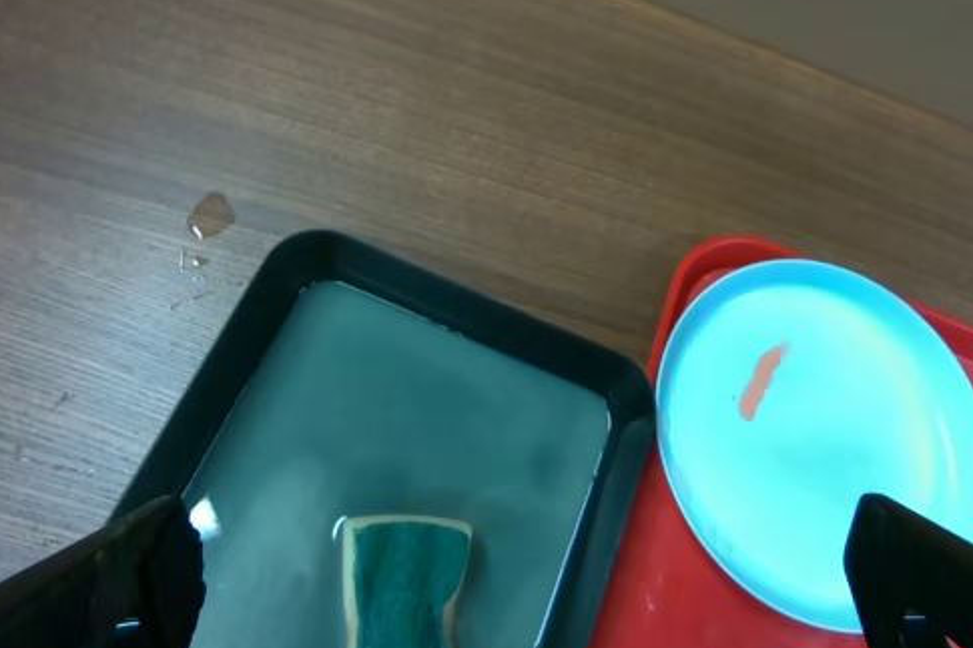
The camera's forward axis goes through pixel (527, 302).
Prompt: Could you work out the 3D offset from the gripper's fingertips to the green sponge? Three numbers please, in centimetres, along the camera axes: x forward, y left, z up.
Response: (17.0, 4.7, -6.8)

